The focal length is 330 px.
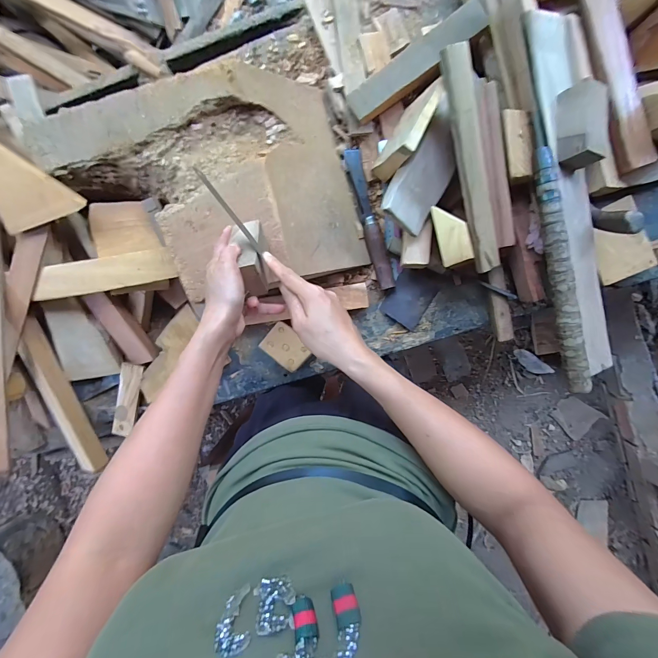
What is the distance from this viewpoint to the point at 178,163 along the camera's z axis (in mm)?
499

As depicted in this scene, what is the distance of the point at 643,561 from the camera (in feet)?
4.419

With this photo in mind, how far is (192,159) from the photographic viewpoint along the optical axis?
1.612 feet

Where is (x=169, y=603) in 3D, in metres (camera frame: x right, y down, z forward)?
(-0.081, 0.138, 0.167)

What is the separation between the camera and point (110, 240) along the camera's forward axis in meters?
0.565

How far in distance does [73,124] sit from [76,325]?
34.1 cm

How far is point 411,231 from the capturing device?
1.793ft

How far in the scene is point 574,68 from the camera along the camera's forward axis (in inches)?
20.39

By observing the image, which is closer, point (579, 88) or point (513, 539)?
point (513, 539)

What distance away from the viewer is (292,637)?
0.498ft

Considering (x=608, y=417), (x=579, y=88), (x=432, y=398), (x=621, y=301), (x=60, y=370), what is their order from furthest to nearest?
(x=608, y=417)
(x=621, y=301)
(x=60, y=370)
(x=579, y=88)
(x=432, y=398)

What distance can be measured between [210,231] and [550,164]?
0.517 meters

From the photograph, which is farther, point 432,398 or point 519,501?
point 432,398

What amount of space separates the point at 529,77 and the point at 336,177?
1.052ft

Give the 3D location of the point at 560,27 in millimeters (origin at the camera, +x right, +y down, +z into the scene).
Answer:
(355, -463, 511)

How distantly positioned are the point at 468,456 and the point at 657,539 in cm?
160.0

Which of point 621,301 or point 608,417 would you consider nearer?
point 621,301

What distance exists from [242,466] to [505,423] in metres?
1.257

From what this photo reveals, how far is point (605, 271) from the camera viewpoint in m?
0.615

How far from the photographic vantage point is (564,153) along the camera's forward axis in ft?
1.689

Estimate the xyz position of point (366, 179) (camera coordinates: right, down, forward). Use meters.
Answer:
(0.069, -0.277, 0.615)

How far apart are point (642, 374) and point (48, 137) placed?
1.690m

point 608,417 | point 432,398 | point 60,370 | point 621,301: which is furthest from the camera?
point 608,417
